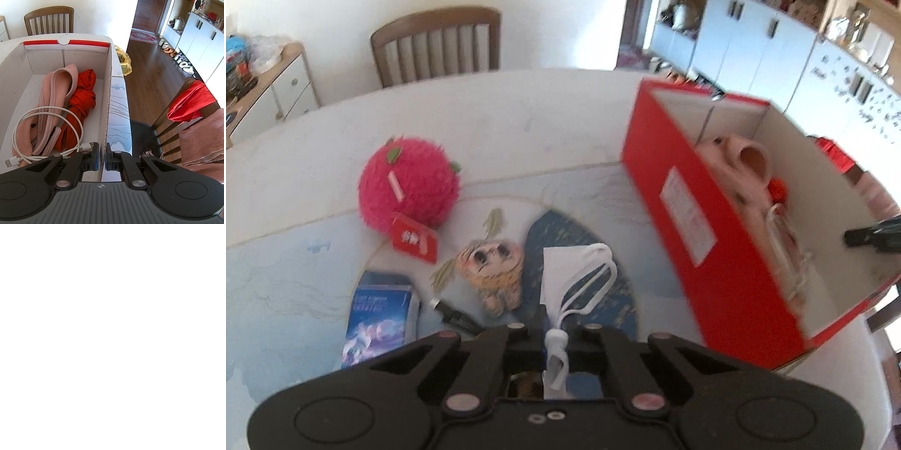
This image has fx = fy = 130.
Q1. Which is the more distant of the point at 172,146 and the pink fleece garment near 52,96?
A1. From the camera's viewpoint, the farther of the point at 172,146 and the pink fleece garment near 52,96 is the point at 172,146.

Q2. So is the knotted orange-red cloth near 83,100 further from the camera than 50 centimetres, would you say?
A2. No

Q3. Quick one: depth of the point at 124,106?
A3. The estimated depth of the point at 124,106 from the camera is 28.2 centimetres.

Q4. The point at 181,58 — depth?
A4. The point at 181,58 appears at a camera distance of 184.2 centimetres.

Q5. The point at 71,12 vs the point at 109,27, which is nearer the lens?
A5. Comparing the point at 71,12 and the point at 109,27, the smaller distance from the camera belongs to the point at 71,12.

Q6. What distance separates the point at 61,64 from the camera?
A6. The point at 61,64 lies at roughly 26.8 centimetres from the camera.

